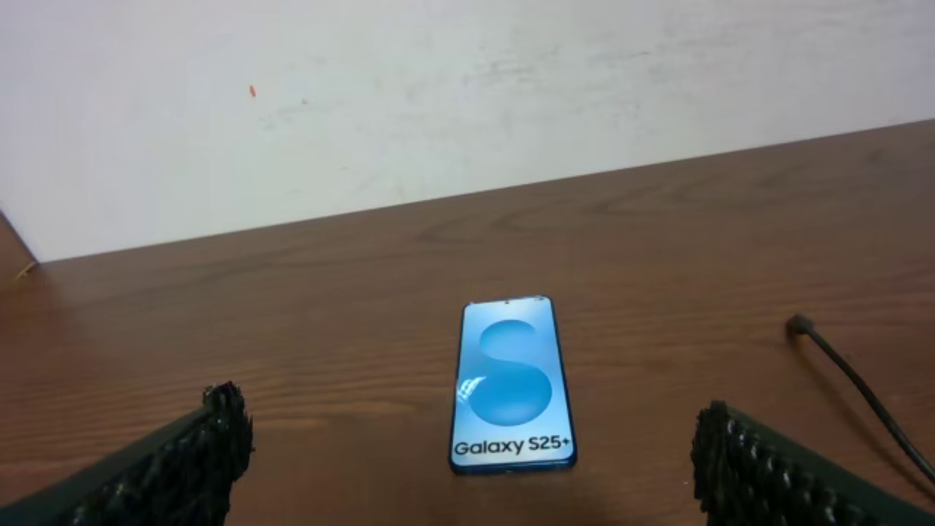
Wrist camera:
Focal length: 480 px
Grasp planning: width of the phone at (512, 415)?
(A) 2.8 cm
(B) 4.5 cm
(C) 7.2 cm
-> C
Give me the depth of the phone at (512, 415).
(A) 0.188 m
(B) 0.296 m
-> B
